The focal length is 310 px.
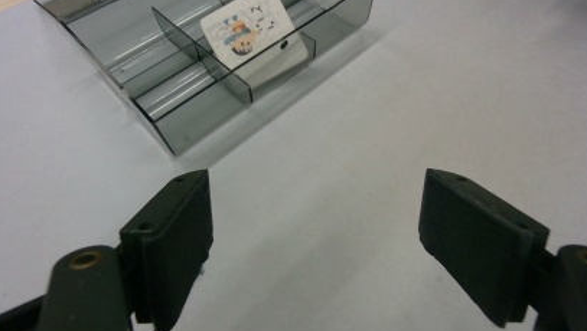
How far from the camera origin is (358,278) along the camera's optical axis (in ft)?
0.529

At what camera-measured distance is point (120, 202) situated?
187 millimetres

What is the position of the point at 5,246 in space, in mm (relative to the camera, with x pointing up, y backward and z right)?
(-46, -175, -163)

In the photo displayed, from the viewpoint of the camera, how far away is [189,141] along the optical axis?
198 millimetres

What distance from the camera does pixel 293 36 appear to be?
0.633 ft

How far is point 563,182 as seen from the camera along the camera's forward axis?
0.186 meters

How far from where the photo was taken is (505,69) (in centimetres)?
23.4

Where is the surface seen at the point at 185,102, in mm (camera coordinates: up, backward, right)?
(33, -166, -57)

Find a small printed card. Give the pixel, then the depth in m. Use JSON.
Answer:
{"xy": [247, 29], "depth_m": 0.217}

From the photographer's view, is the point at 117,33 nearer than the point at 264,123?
No

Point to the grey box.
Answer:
(165, 102)

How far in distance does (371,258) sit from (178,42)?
211 millimetres

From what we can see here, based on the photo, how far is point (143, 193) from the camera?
0.622 feet

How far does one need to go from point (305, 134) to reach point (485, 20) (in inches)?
7.55

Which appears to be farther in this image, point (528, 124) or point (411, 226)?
point (528, 124)

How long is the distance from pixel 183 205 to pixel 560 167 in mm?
222

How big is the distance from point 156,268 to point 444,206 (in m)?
0.075

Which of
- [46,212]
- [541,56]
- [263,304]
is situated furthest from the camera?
[541,56]

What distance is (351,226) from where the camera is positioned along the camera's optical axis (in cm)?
17.5
